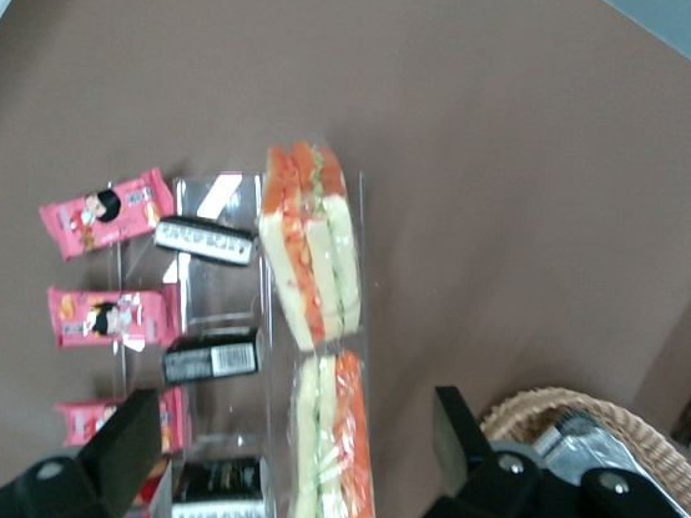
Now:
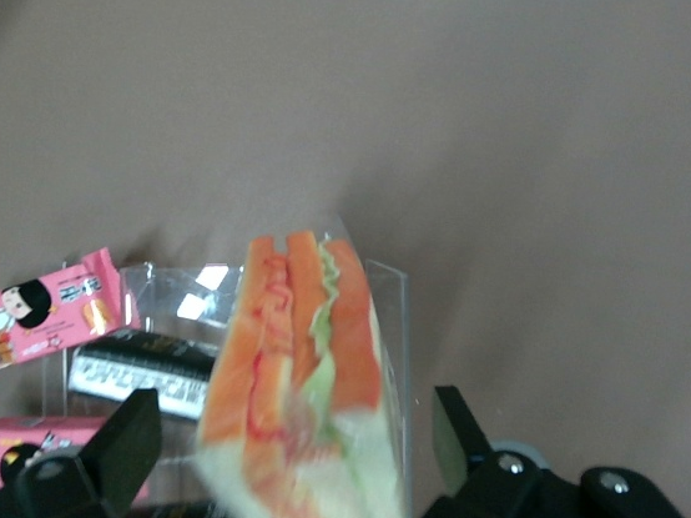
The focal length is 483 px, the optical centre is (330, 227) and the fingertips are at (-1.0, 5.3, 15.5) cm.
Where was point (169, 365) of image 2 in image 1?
[216, 228]
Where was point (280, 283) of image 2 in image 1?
[290, 166]
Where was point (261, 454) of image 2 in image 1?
[289, 222]
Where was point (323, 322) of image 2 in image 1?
[316, 175]
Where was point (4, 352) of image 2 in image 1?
[88, 239]
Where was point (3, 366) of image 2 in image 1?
[87, 249]
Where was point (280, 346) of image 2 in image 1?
[294, 184]
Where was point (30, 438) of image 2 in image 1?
[109, 298]
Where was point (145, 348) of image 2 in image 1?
[200, 220]
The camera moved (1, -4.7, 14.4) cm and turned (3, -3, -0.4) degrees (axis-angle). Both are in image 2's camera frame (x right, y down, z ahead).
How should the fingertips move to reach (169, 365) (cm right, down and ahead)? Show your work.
In image 1: (216, 228)
Lens distortion: small
Without the rotation = (216, 228) rotated by (-3, 3, 0.4) degrees = (242, 252)
Shift in y = 252 − 365 = -113 px
Pixels from centre = 252 − 227 = 25 px
Depth = (focal length × move down − pixels from centre × move ahead) / shift = (483 × (-4.7) − 25 × 14.4) / (-113) = (-2270.1 − 360) / (-113) = -2630.1 / (-113) = 23.3 cm
Right of the camera = (x − centre x) × depth / focal length = (169 − 330) × 23.3 / 483 = -7.8 cm
Down from the camera = (y − centre y) × depth / focal length = (365 − 227) × 23.3 / 483 = 6.7 cm
From the fingertips = (right, down, depth) − fingertips = (-7.8, 6.7, 23.3) − (-1.0, 5.3, 15.5) = (-6.8, 1.4, 7.8) cm
Between the fingers? no
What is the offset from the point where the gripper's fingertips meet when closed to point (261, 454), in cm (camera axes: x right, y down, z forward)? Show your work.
In image 1: (289, 222)
Lens distortion: small
Without the rotation = (289, 222) rotated by (-3, 3, 0.4) degrees = (314, 247)
Shift in y = 247 − 454 = -207 px
Pixels from centre = 247 − 227 = 20 px
Depth = (focal length × move down − pixels from centre × move ahead) / shift = (483 × (-4.7) − 20 × 14.4) / (-207) = (-2270.1 − 288) / (-207) = -2558.1 / (-207) = 12.4 cm
Right of the camera = (x − centre x) × depth / focal length = (261 − 330) × 12.4 / 483 = -1.8 cm
Down from the camera = (y − centre y) × depth / focal length = (454 − 227) × 12.4 / 483 = 5.8 cm
From the fingertips = (right, down, depth) − fingertips = (-1.8, 5.8, 12.4) − (-1.0, 5.3, 15.5) = (-0.8, 0.5, -3.1) cm
Between the fingers? maybe
